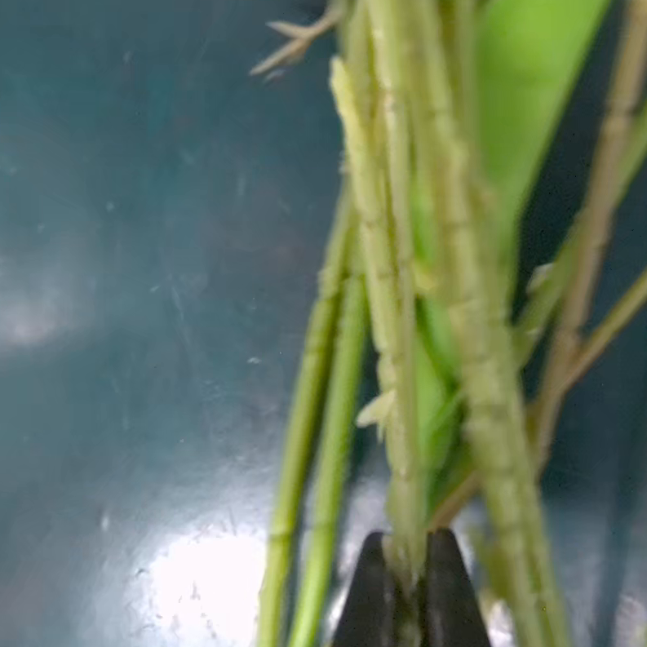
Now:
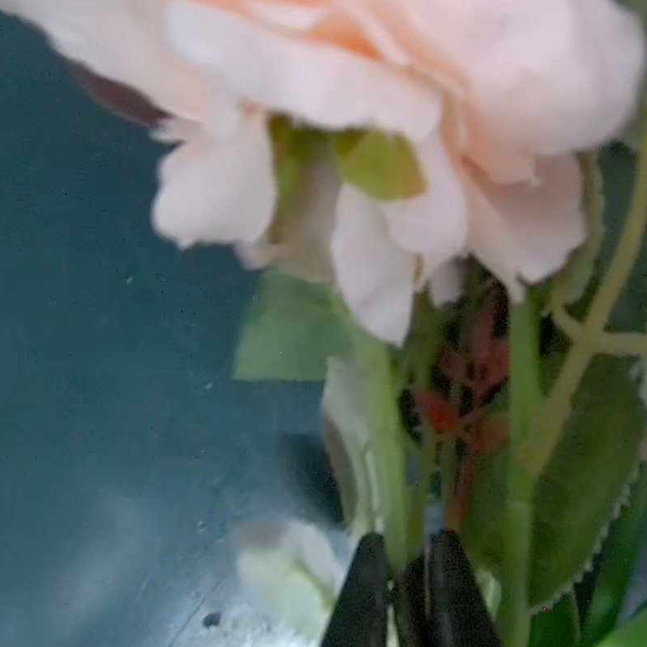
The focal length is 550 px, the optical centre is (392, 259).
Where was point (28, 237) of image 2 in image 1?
out of view
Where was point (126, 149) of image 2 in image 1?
out of view
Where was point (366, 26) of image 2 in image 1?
out of view
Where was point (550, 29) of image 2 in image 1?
out of view
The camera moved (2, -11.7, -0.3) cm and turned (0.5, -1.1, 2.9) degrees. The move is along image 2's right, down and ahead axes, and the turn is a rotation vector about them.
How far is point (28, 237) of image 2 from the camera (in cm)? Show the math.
Match in image 1: out of view, so can't triangulate
Depth ≈ 13.7 cm
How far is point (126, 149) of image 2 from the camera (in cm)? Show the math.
Match in image 1: out of view, so can't triangulate
Depth ≈ 13.3 cm
